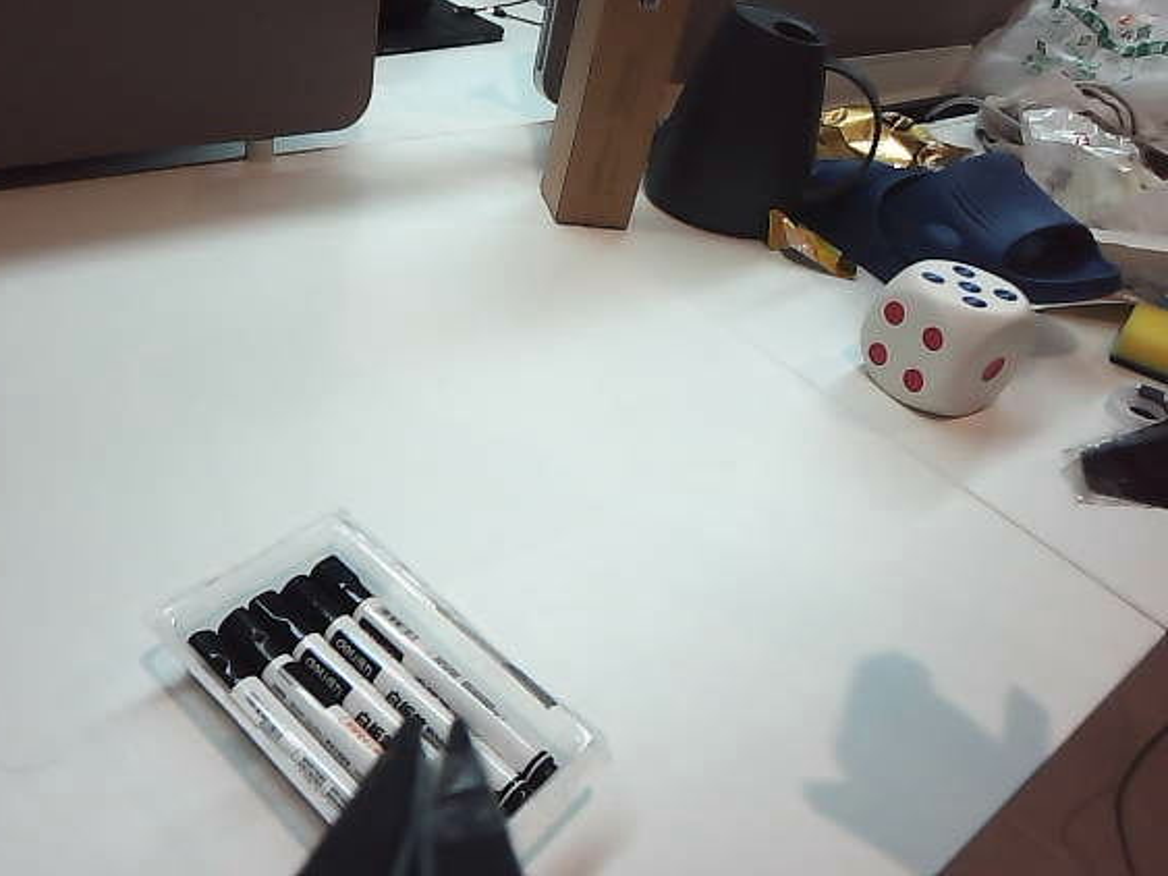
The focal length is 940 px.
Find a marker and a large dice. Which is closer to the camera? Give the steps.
Marker: at (330, 787), depth ≈ 35.1 cm
Large dice: at (949, 326), depth ≈ 62.2 cm
Depths: 35.1 < 62.2
Closer to the camera: marker
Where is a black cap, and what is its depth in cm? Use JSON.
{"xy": [330, 573], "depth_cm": 43.4}
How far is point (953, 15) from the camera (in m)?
1.328
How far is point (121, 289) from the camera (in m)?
0.622
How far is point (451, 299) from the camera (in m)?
0.681
